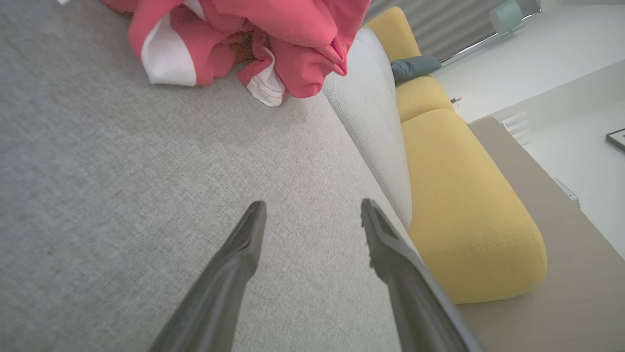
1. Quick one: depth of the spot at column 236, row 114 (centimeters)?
I'd estimate 19.2 cm.
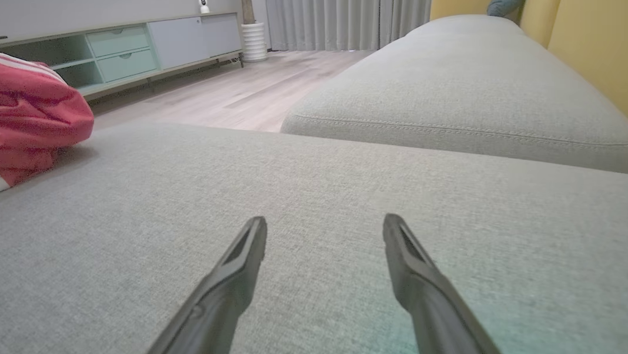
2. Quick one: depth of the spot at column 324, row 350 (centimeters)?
I'd estimate 10.0 cm.
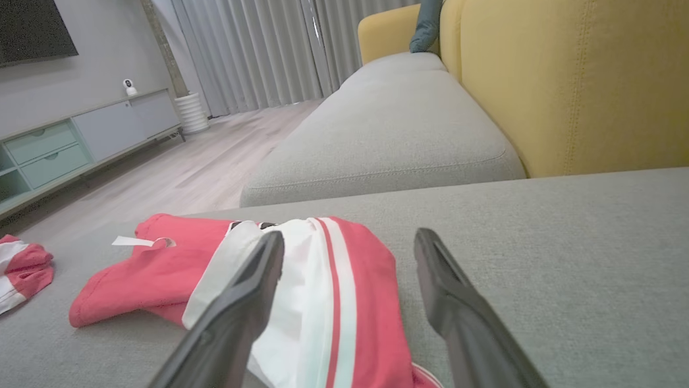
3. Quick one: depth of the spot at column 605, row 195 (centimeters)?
I'd estimate 30.8 cm.
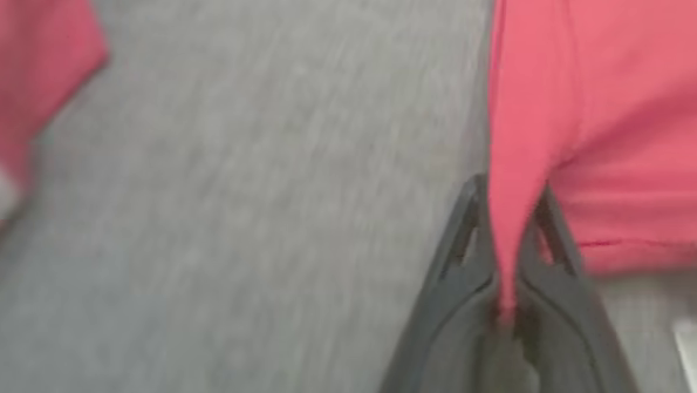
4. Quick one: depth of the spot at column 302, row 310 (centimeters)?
I'd estimate 9.7 cm.
